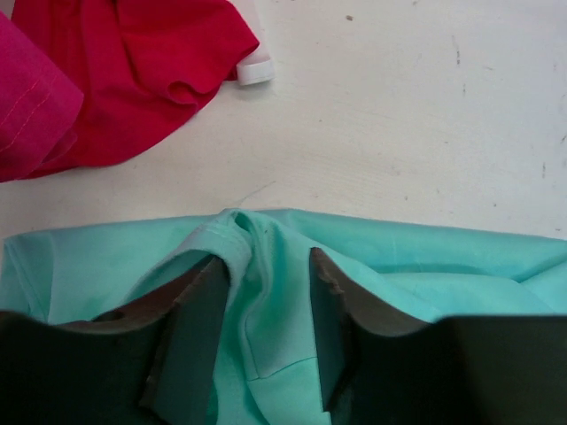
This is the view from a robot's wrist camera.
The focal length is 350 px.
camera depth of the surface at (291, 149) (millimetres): 285
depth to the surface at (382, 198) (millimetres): 286
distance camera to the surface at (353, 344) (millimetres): 65
